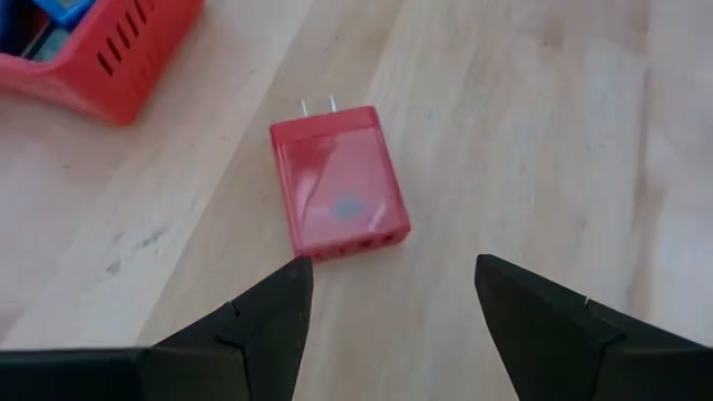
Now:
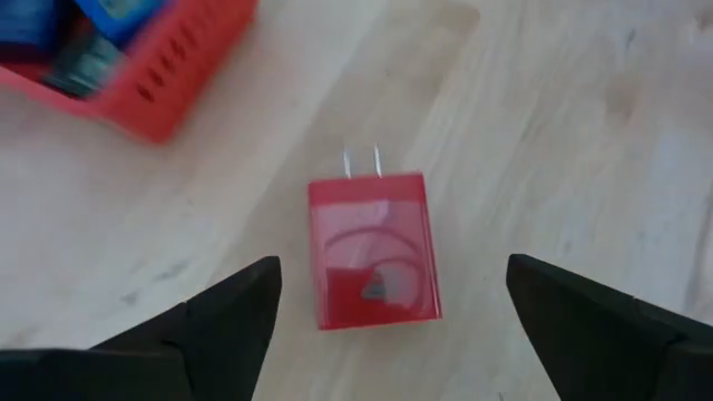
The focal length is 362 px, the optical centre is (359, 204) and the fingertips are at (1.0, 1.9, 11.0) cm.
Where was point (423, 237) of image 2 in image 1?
[382, 158]
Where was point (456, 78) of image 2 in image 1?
[399, 32]
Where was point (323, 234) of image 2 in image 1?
[289, 166]
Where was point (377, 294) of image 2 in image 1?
[345, 213]
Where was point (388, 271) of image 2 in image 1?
[353, 191]
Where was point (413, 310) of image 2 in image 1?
[383, 223]
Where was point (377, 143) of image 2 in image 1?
[332, 93]
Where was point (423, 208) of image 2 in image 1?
[379, 134]
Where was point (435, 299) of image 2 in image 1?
[400, 211]
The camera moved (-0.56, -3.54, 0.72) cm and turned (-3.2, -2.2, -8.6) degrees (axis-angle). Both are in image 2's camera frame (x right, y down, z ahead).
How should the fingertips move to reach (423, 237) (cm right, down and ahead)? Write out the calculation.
Match in image 1: (382, 158)
Lens distortion: small
Corrected for the turn = (382, 158) rotated by (3.2, 2.2, 8.6) degrees = (404, 142)
Shift in y = 142 - 237 = -95 px
Pixels from centre = 142 - 204 = -62 px
Depth = (focal length × move down - pixels from centre × move ahead) / shift = (362 × (-3.54) - (-62) × 0.72) / (-95) = (-1281.48 - (-44.64)) / (-95) = -1236.84 / (-95) = 13.0 cm
Right of the camera = (x - centre x) × depth / focal length = (423 - 359) × 13.0 / 362 = 2.3 cm
Down from the camera = (y - centre y) × depth / focal length = (237 - 204) × 13.0 / 362 = 1.2 cm
From the fingertips = (right, down, depth) - fingertips = (2.3, 1.2, 13.0) - (1.0, 1.9, 11.0) = (1.3, -0.7, 2.0) cm
Between the fingers? no
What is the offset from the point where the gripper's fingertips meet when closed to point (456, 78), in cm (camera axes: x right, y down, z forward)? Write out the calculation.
Match in image 1: (399, 32)
Lens distortion: small
Corrected for the turn = (399, 32) rotated by (3.2, 2.2, 8.6) degrees = (442, 15)
Shift in y = 15 - 78 = -63 px
Pixels from centre = 15 - 204 = -189 px
Depth = (focal length × move down - pixels from centre × move ahead) / shift = (362 × (-3.54) - (-189) × 0.72) / (-63) = (-1281.48 - (-136.08)) / (-63) = -1145.4 / (-63) = 18.2 cm
Right of the camera = (x - centre x) × depth / focal length = (456 - 359) × 18.2 / 362 = 4.9 cm
Down from the camera = (y - centre y) × depth / focal length = (78 - 204) × 18.2 / 362 = -6.3 cm
From the fingertips = (right, down, depth) - fingertips = (4.9, -6.3, 18.2) - (1.0, 1.9, 11.0) = (3.9, -8.2, 7.2) cm
Between the fingers? no
